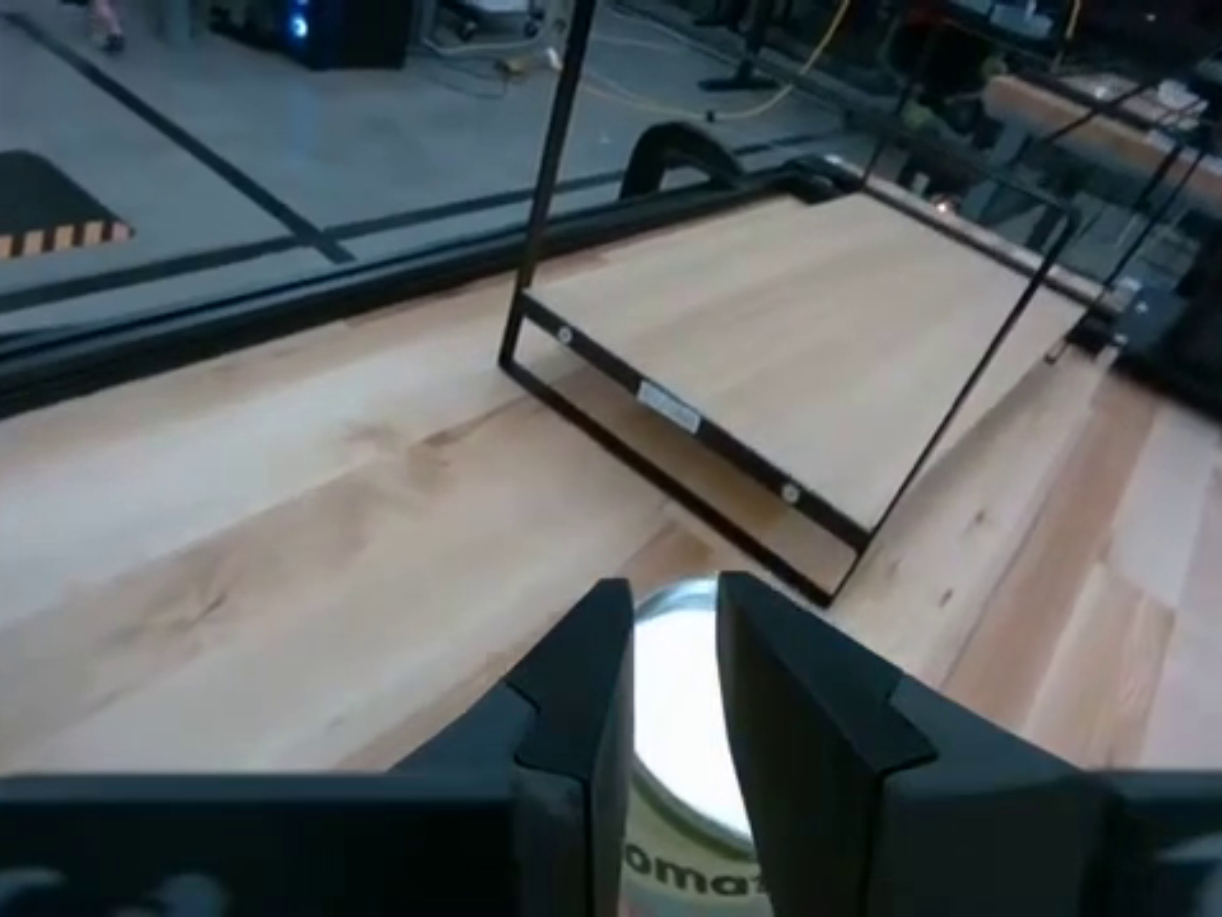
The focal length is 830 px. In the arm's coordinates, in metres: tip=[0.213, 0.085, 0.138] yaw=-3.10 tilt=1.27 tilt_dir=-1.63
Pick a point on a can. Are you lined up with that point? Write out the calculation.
Can: at (686, 841)
Where the gripper would land if it went straight down: below the image
Gap right in the image ≈ 0.026 m
Gap up in the image ≈ 0.005 m
Image right, in the arm's axes = (cos(yaw), sin(yaw)) = (cos(-3.10), sin(-3.10)) = (-0.999, -0.042)
Image up, in the arm's axes = (-sin(yaw), cos(yaw)) = (0.042, -0.999)
Move = gap right * image right + gap up * image up = 0.026 * (-0.999, -0.042) + 0.005 * (0.042, -0.999) = (-0.026, -0.006) m
Goal = tip + move = (0.213, 0.085) + (-0.026, -0.006) = (0.187, 0.079) m
Length of the move = sqrt((-0.026)^2 + (-0.006)^2) = 0.027 m
Lined up (within 0.02 m)? 0.027 >= 0.02, so no
